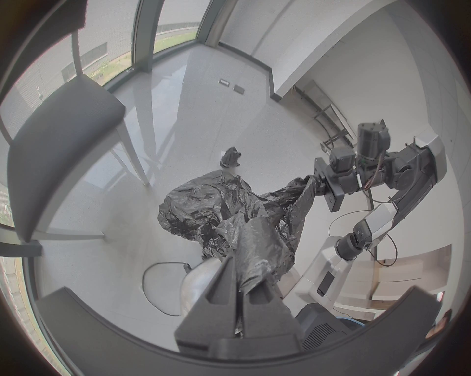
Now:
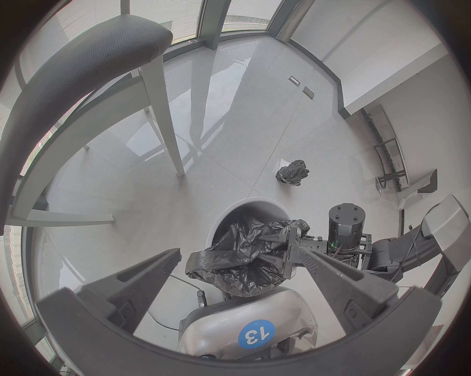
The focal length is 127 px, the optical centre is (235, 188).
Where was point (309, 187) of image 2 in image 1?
[252, 166]
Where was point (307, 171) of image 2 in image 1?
[238, 153]
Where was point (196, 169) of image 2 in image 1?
[157, 176]
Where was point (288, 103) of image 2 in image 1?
[221, 104]
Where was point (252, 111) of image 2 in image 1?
[190, 120]
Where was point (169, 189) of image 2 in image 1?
[141, 196]
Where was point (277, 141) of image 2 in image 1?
[216, 138]
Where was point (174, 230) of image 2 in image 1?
[153, 226]
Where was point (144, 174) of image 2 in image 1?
[119, 191]
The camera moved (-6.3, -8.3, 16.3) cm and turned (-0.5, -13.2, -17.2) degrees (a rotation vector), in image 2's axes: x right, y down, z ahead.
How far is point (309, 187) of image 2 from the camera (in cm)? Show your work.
Same point in image 1: (252, 166)
Lens distortion: too large to triangulate
Estimated depth: about 64.8 cm
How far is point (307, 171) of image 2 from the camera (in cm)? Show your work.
Same point in image 1: (238, 153)
Lens distortion: too large to triangulate
Estimated depth: about 45.7 cm
